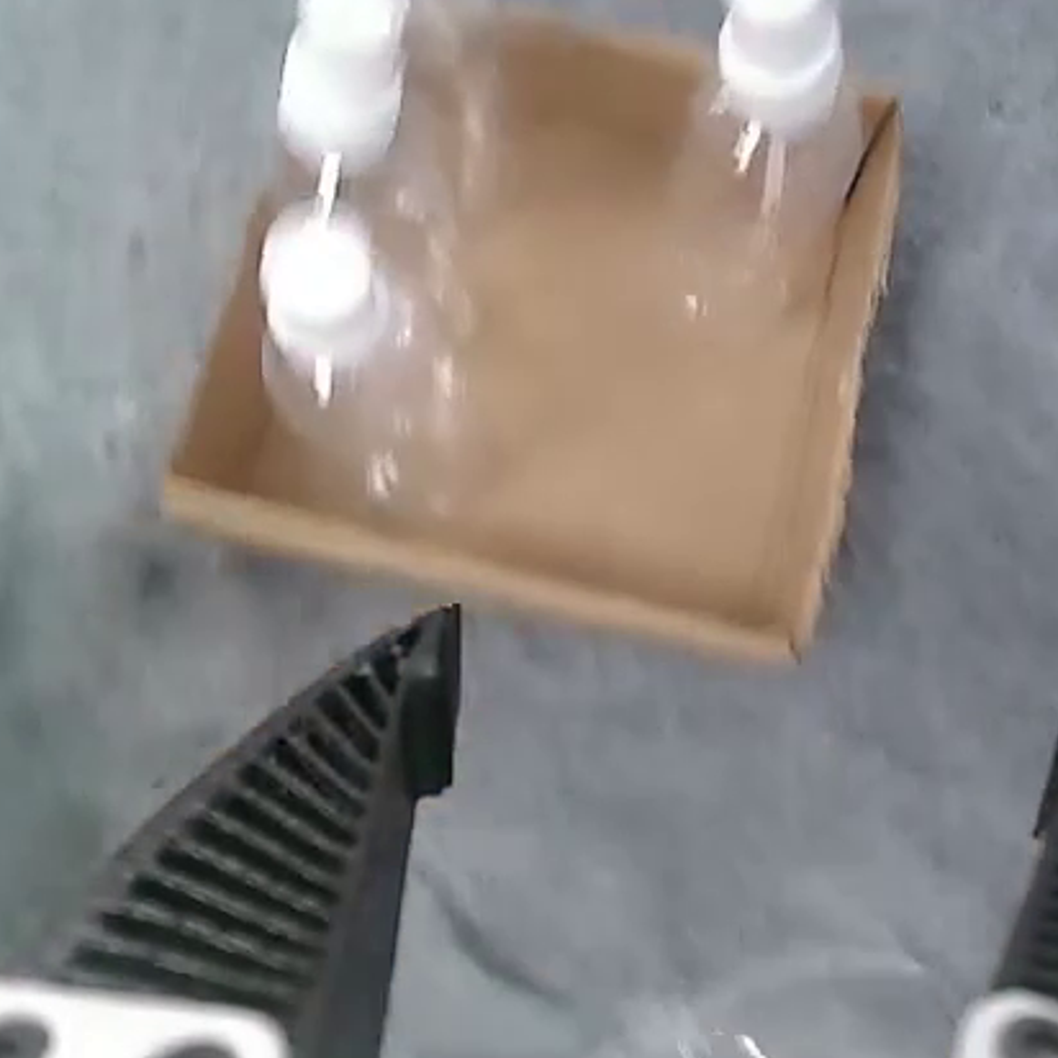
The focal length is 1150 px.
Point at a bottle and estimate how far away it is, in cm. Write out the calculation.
Location: (725, 240)
Edge pixels: (694, 106), (861, 147)
Span in pixels = √((861 - 694)² + (147 - 106)²) = 172 px
Real span ≈ 4.8 cm
Distance = focal length · real span / span in pixels = 1150 · 4.8 / 172 = 32.1 cm
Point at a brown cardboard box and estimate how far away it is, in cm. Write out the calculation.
Location: (663, 499)
Edge pixels: (480, 594), (624, 37)
Span in pixels = √((624 - 480)² + (594 - 37)²) = 575 px
Real span ≈ 15.4 cm
Distance = focal length · real span / span in pixels = 1150 · 15.4 / 575 = 30.8 cm
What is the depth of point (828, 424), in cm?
30.0
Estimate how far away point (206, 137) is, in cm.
36.7
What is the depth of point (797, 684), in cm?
31.3
